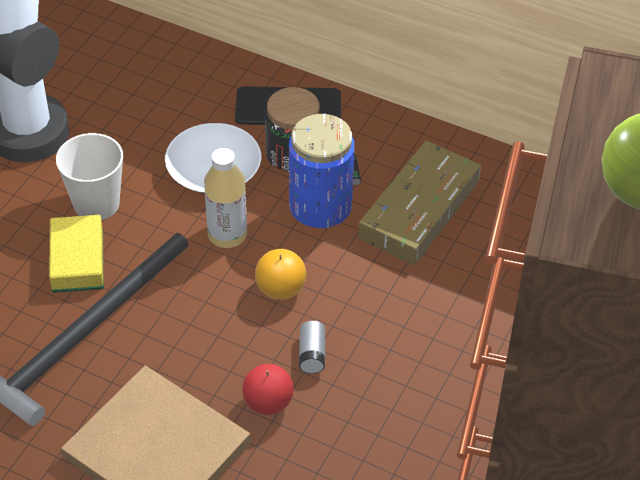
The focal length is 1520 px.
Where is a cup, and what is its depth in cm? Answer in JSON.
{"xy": [92, 166], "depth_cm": 212.9}
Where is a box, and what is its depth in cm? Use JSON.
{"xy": [155, 435], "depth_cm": 186.4}
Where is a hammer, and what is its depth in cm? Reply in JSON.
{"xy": [82, 330], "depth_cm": 196.7}
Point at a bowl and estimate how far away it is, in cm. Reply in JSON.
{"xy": [199, 148], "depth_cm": 220.2}
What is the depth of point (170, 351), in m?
1.974
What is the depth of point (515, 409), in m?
1.400
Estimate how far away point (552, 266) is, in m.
1.240
